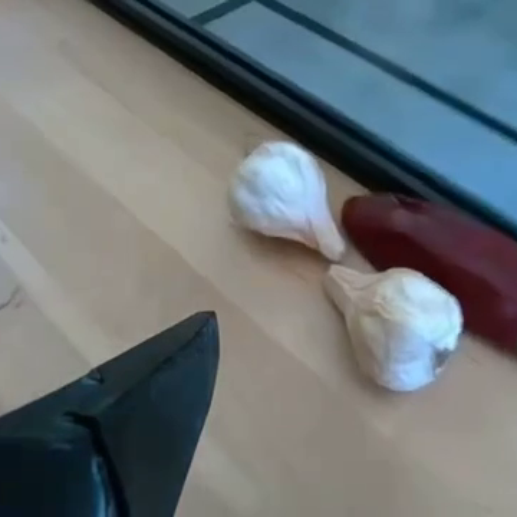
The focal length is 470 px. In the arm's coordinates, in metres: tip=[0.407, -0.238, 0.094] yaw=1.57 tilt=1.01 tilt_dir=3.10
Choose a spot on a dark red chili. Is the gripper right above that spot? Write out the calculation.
Dark red chili: at (471, 266)
Going straight down, the gripper lands at: (329, 449)
Offset right in the picture ≈ 0.059 m
Offset up in the picture ≈ 0.067 m
Picture right, in the arm's axes = (cos(yaw), sin(yaw)) = (cos(1.57), sin(1.57)) = (0.001, 1.000)
Picture up, in the arm's axes = (-sin(yaw), cos(yaw)) = (-1.000, 0.001)
Move = offset right · picture right + offset up · picture up = 0.059 · (0.001, 1.000) + 0.067 · (-1.000, 0.001) = (-0.067, 0.059) m
Goal = tip + move = (0.407, -0.238) + (-0.067, 0.059) = (0.340, -0.179) m
Distance to move = √((-0.067)² + 0.059²) = 0.089 m
Lined up (within 0.02 m)? 0.089 ≥ 0.02, so no
